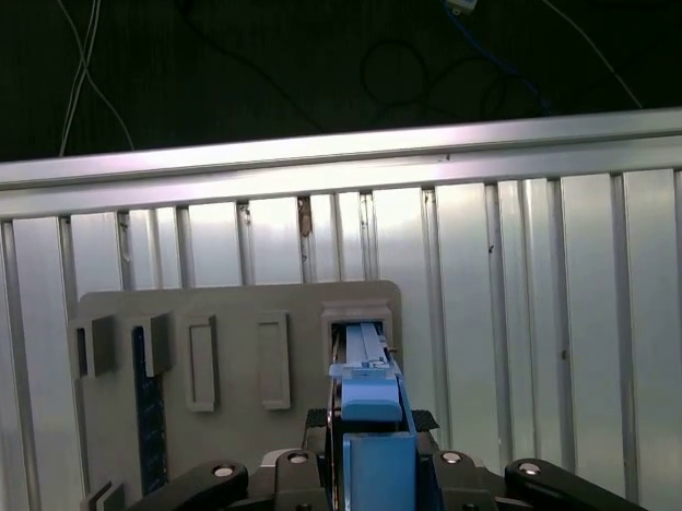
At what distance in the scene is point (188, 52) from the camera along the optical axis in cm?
112.2

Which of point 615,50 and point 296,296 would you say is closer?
point 296,296

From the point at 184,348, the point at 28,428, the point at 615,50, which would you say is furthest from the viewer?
the point at 615,50

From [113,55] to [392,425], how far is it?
131.2cm

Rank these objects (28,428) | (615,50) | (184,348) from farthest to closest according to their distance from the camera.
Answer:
(615,50) → (28,428) → (184,348)

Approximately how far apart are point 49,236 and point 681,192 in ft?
1.356

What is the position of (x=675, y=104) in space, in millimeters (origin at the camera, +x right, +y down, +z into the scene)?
(850, -384, 1098)

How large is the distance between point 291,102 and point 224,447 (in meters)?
0.988

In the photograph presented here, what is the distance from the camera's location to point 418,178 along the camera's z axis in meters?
0.279

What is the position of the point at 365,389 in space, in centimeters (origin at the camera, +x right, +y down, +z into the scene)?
(0.7, 4.0, 12.8)

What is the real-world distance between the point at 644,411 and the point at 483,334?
0.378 ft

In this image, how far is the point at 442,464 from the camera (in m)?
0.108

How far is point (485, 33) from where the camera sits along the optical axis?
1.096 m

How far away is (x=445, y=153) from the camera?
0.279m

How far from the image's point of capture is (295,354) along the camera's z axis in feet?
0.896

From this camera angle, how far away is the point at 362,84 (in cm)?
110.9

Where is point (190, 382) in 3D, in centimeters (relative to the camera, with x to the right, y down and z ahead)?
(-9.4, 7.9, 26.8)

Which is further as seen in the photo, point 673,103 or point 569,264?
point 673,103

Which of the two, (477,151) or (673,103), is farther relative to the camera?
(673,103)

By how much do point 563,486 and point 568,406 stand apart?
206 millimetres

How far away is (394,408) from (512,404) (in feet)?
0.631

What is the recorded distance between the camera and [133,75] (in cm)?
113.2

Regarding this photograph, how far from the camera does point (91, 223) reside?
0.285m
